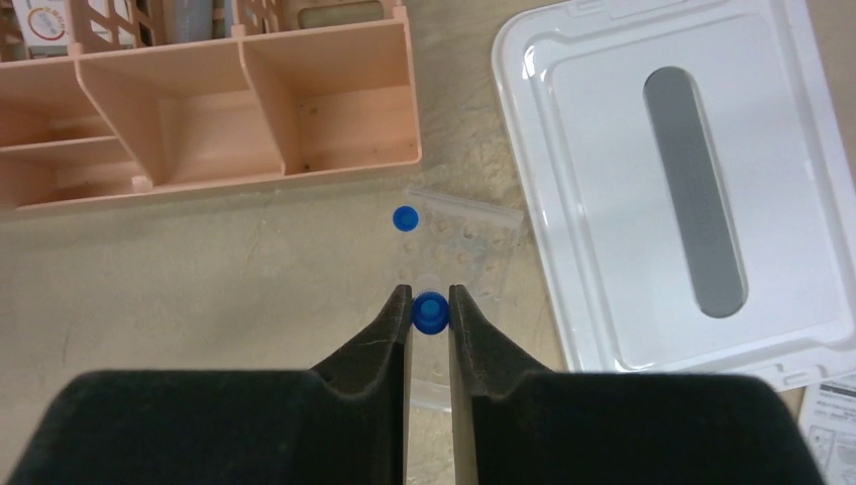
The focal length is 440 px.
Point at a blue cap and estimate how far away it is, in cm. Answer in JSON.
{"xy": [429, 303], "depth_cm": 14.4}
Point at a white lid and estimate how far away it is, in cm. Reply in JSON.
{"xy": [681, 162], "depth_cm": 28.9}
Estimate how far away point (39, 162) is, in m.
0.26
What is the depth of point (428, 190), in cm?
30.3
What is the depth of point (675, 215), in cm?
28.9
